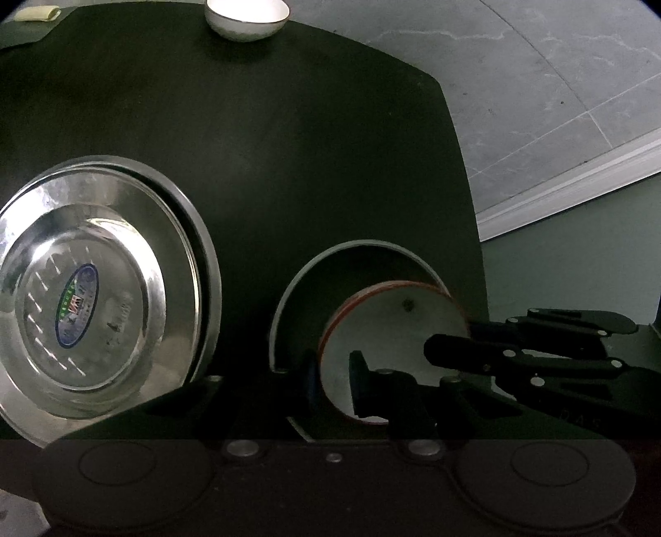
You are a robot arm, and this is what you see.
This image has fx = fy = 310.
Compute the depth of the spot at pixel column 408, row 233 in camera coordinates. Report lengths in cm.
I'd estimate 26.2 cm.
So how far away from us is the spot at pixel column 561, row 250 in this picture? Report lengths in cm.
Estimated at 61.8 cm.
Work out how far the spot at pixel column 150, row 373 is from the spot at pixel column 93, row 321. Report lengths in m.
Just about 0.048 m.
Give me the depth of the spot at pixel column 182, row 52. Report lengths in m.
Maybe 0.198 m.
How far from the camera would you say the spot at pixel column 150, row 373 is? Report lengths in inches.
That's 5.7 in.
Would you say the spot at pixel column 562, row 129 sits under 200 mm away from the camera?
Nope
